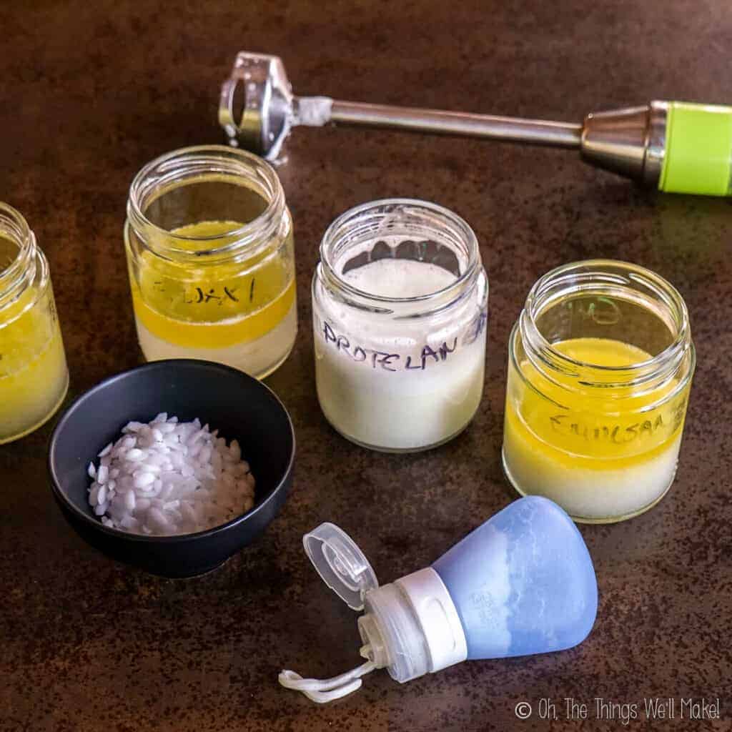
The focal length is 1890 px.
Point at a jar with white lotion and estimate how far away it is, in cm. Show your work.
Pixel: (400, 326)
Opposite edges: (398, 451), (400, 199)
Apparent size = √((400 − 398)² + (451 − 199)²) = 252 px
Real size ≈ 9.3 cm
Depth = focal length × real size / apparent size = 1890 × 9.3 / 252 = 69.8 cm
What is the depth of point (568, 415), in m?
0.666
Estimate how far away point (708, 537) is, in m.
0.686
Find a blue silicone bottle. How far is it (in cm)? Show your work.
Pixel: (462, 597)
Opposite edges: (279, 675), (591, 566)
Apparent size = √((591 − 279)² + (675 − 566)²) = 330 px
Real size ≈ 11.2 cm
Depth = focal length × real size / apparent size = 1890 × 11.2 / 330 = 64.1 cm
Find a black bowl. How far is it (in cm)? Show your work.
Pixel: (184, 402)
Opposite edges: (51, 479), (294, 434)
Apparent size = √((294 − 51)² + (479 − 434)²) = 247 px
Real size ≈ 8.9 cm
Depth = focal length × real size / apparent size = 1890 × 8.9 / 247 = 68.1 cm
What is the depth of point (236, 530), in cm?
63.8
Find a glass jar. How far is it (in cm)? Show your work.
Pixel: (597, 389)
Opposite edges: (584, 520), (610, 261)
Apparent size = √((610 − 584)² + (520 − 261)²) = 260 px
Real size ≈ 9.4 cm
Depth = focal length × real size / apparent size = 1890 × 9.4 / 260 = 68.3 cm
